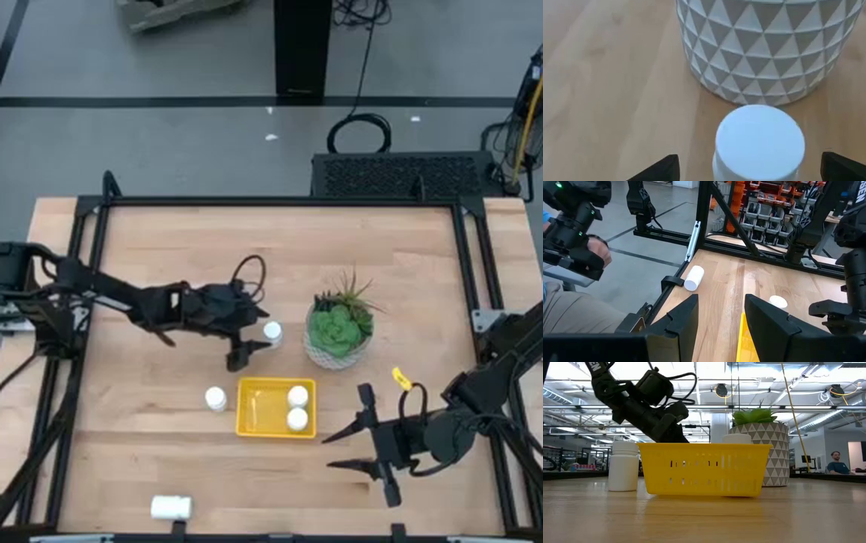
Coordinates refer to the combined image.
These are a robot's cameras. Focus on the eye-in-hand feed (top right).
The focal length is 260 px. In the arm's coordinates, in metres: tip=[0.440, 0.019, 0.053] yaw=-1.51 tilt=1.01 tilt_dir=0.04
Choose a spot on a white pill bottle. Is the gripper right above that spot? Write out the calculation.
White pill bottle: at (759, 165)
Going straight down, the gripper lands at: (748, 161)
Error right in the image ≈ 0.003 m
Error up in the image ≈ -0.008 m
Image right, in the arm's axes = (cos(yaw), sin(yaw)) = (cos(-1.51), sin(-1.51)) = (0.061, -0.998)
Image up, in the arm's axes = (-sin(yaw), cos(yaw)) = (0.998, 0.061)
Move = error right × image right + error up × image up = 0.003 × (0.061, -0.998) + (-0.008) × (0.998, 0.061) = (-0.008, -0.003) m
New position = tip + move = (0.440, 0.019) + (-0.008, -0.003) = (0.432, 0.016) m
Distance to move = √((-0.008)² + (-0.003)²) = 0.009 m
Lined up (within 0.02 m)? 0.009 < 0.02, so yes
